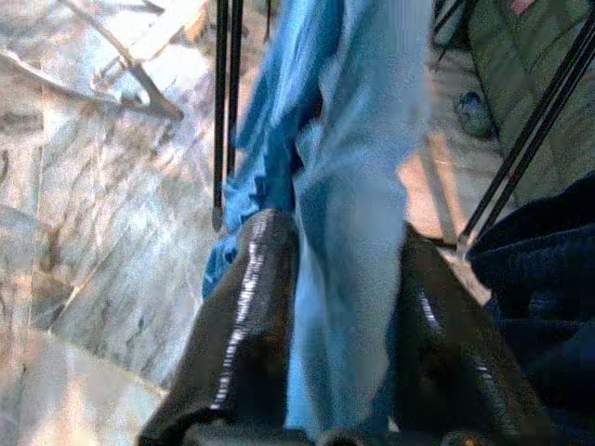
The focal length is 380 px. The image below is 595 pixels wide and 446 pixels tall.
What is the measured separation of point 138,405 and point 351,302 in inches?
29.94

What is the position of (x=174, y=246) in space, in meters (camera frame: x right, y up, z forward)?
(-0.270, -0.058, 0.829)

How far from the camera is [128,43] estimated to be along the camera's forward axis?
1.06 m

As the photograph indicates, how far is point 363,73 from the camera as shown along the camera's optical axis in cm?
6.6

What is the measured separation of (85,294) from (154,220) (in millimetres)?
203

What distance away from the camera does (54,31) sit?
1.06m

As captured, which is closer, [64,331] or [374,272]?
[374,272]

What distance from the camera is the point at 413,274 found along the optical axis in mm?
64

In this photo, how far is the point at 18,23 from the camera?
1046 millimetres

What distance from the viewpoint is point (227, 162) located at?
0.74 meters

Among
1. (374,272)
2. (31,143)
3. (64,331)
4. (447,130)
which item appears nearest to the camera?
(374,272)

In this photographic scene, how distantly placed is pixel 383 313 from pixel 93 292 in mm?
834

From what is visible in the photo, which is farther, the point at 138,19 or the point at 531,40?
the point at 138,19

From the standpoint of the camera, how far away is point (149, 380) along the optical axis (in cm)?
70.6

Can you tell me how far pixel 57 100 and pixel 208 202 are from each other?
48.4 cm

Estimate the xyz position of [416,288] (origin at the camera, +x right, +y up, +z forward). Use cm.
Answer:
(2.0, -1.1, 6.2)

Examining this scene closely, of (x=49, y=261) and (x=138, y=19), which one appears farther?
(x=138, y=19)

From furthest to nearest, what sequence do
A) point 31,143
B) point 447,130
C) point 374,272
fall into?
1. point 447,130
2. point 31,143
3. point 374,272

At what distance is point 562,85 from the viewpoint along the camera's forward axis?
62.1 centimetres

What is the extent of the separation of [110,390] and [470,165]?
1.00 m

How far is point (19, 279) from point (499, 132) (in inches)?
47.67

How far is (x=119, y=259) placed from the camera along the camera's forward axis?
80.2 centimetres

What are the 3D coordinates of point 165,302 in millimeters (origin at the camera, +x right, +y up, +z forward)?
(-269, -169, 774)
